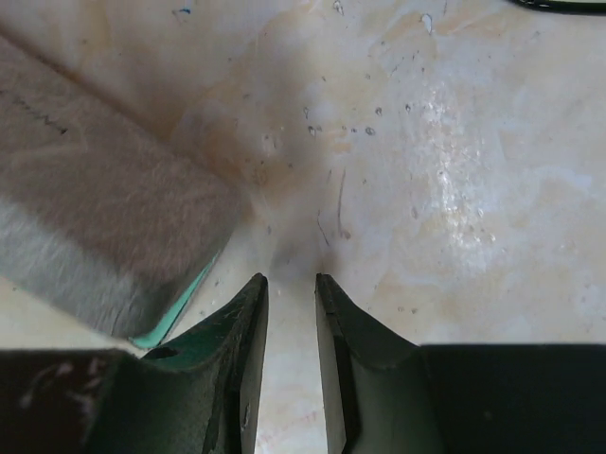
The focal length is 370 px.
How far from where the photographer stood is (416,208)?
0.465ft

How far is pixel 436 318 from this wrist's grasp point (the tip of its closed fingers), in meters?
0.062

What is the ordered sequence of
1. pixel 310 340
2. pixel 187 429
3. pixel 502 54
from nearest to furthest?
pixel 187 429, pixel 502 54, pixel 310 340

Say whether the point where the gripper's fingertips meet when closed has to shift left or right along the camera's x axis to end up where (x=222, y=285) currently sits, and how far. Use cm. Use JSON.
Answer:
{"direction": "left", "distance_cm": 3.1}

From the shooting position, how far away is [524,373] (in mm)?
33

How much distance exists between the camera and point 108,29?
0.133 meters

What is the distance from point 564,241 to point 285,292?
111 mm

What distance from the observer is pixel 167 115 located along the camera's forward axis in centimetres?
14.0

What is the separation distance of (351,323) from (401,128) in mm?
76

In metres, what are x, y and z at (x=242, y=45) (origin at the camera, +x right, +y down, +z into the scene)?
(-0.021, -0.065, 0.130)

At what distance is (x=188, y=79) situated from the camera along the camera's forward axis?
0.135 meters

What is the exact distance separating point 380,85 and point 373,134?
0.017m

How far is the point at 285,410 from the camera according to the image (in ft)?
0.580

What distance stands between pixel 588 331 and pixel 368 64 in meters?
0.138

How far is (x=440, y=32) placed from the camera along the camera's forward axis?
0.404 ft

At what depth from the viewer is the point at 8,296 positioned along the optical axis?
172mm

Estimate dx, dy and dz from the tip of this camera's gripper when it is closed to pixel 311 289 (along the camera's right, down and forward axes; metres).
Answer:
(0.007, 0.005, 0.007)

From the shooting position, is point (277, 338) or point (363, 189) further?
point (277, 338)

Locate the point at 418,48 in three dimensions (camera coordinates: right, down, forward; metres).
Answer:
(0.039, -0.062, 0.125)

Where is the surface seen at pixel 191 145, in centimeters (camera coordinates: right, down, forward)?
(-4.3, -3.3, 14.2)

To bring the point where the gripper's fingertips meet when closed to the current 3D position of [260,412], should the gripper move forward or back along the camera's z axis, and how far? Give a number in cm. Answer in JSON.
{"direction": "forward", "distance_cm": 3.0}

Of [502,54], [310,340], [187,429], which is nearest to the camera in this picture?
[187,429]

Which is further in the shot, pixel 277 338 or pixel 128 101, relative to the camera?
pixel 277 338

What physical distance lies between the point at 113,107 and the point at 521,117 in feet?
0.491

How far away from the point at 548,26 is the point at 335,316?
116 mm

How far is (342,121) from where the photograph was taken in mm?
135

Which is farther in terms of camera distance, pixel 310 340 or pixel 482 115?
pixel 310 340
